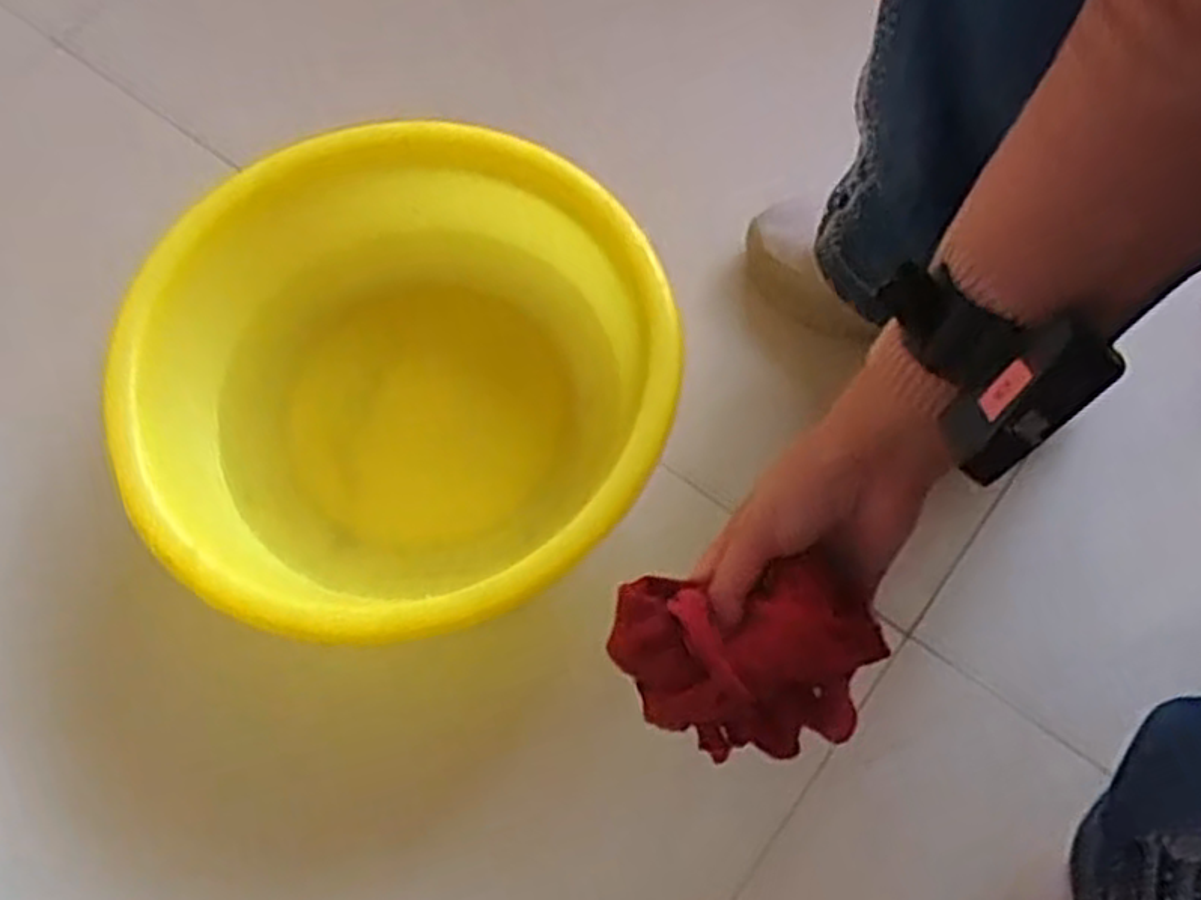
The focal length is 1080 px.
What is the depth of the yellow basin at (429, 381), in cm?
68.4
